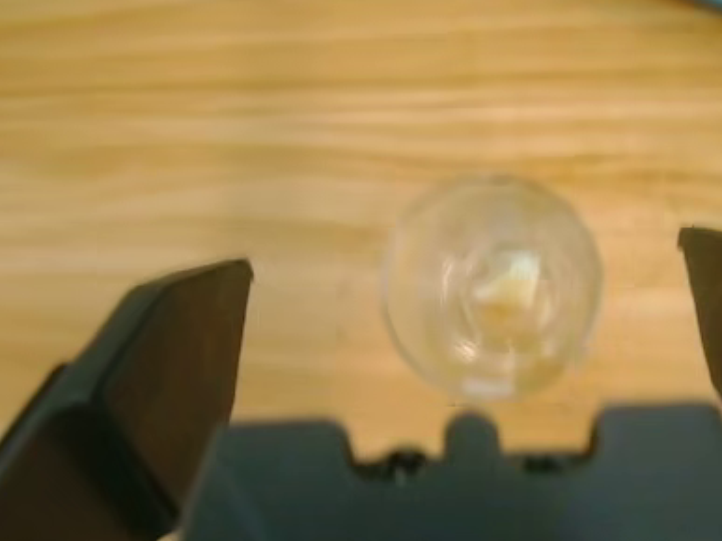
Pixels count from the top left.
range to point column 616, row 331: 0.230m.
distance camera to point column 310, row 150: 0.291m.
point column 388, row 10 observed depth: 0.280m.
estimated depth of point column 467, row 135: 0.262m.
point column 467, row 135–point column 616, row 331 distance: 0.115m.
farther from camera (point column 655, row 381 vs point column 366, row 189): Point column 366, row 189.
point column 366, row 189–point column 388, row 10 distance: 0.089m.
